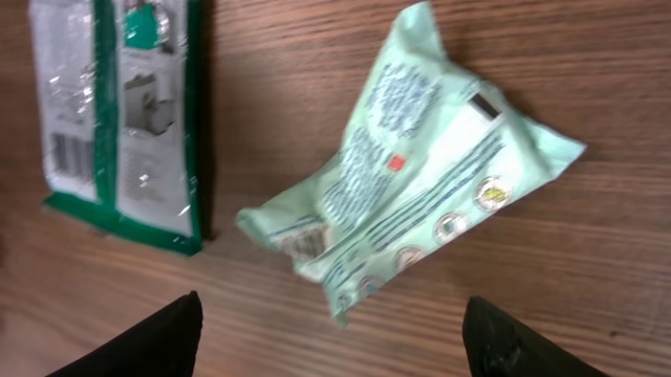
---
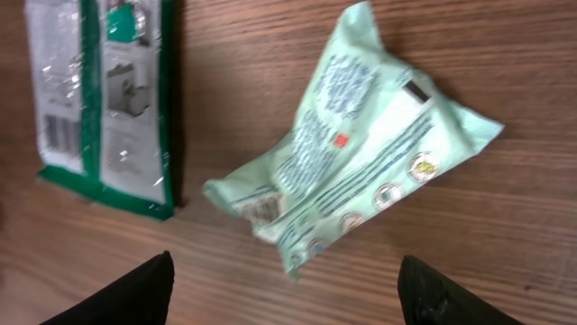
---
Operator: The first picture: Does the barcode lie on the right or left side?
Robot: Left.
